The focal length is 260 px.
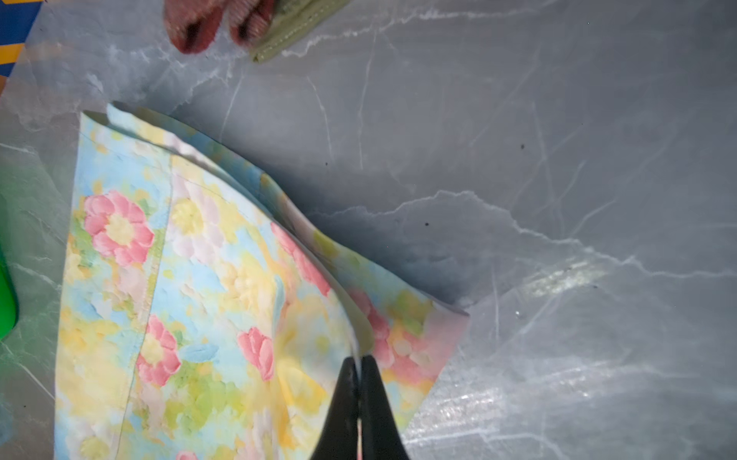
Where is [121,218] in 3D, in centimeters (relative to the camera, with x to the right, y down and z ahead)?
(-17.1, -0.3, 18.6)

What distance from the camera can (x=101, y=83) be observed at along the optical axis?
0.669 ft

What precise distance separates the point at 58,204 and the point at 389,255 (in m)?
0.320

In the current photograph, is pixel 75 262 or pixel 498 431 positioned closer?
pixel 498 431

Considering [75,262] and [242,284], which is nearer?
[242,284]

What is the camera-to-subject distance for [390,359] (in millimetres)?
127

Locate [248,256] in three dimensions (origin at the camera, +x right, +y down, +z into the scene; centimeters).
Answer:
(-6.5, 1.9, 15.1)

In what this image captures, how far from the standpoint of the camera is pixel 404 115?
0.400 feet

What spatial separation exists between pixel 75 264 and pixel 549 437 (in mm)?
327

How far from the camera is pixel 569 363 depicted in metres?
0.107

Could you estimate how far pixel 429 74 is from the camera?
11.6 centimetres

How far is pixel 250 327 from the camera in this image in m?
0.159

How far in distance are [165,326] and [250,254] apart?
10.1 cm

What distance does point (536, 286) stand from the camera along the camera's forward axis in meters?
0.109

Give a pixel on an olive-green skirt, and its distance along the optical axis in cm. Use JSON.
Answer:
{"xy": [287, 39], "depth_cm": 13.7}

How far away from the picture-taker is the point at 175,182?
0.541 feet

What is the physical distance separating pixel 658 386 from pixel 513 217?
7.7 centimetres

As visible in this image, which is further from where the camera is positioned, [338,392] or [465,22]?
[465,22]
